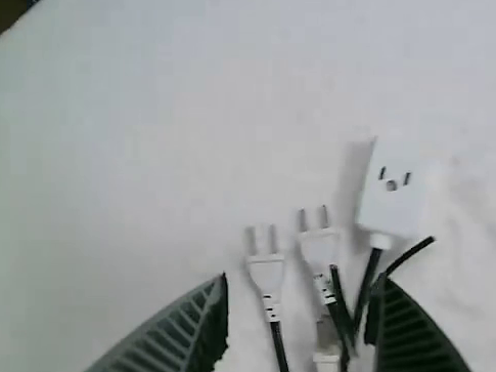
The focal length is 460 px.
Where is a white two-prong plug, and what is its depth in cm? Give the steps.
Pixel: (266, 262)
Edge pixels: (264, 225), (264, 307)
Apparent size = 307 - 225 = 82 px
Real size ≈ 4.6 cm
Depth = focal length * real size / apparent size = 460 * 4.6 / 82 = 25.8 cm
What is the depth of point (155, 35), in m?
0.300
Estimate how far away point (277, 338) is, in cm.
25.5
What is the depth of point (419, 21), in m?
0.252
